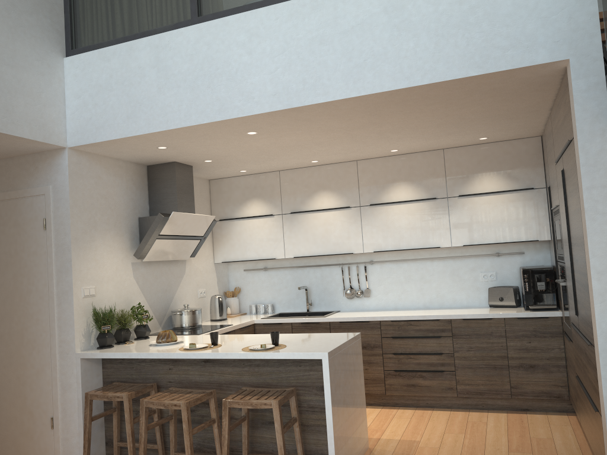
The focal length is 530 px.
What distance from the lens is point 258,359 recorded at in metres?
3.63

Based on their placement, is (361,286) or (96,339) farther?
(361,286)

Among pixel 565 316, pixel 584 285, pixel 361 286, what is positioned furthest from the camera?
pixel 361 286

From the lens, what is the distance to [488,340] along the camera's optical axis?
4.60m

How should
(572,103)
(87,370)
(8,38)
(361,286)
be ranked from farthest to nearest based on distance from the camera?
(361,286) → (87,370) → (8,38) → (572,103)

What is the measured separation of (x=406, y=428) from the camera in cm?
429

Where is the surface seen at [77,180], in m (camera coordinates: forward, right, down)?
(4.08, -1.75, -0.37)

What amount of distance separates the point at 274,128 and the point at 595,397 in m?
2.66

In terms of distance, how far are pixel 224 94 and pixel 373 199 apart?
2.22m

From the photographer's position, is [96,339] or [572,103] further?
[96,339]

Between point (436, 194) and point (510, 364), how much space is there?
1.67 metres

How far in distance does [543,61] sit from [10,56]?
3.40 meters

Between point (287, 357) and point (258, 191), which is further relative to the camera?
point (258, 191)

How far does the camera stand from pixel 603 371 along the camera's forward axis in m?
2.70

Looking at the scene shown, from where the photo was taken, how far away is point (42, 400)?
401cm

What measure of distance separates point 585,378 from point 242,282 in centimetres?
377

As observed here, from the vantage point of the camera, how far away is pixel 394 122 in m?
3.93

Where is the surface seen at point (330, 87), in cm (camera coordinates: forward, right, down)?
(327, 17, -87)

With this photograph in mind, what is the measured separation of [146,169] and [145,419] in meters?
2.37

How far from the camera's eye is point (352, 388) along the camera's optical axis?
3.66 metres

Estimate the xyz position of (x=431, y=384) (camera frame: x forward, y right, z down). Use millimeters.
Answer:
(4759, 1162, 1425)

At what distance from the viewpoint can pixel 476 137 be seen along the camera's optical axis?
4.63m

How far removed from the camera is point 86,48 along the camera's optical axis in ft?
13.1
